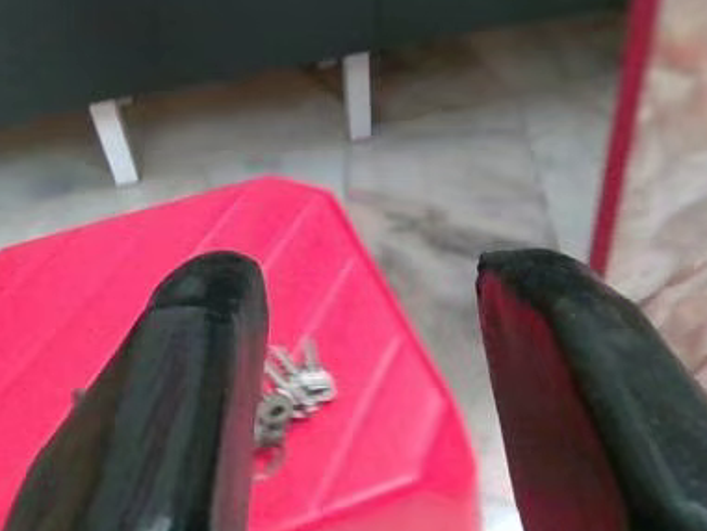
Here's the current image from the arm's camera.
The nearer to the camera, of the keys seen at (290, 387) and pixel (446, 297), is the keys seen at (290, 387).
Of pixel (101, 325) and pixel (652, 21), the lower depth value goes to pixel (652, 21).
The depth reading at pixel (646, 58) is 356 mm.
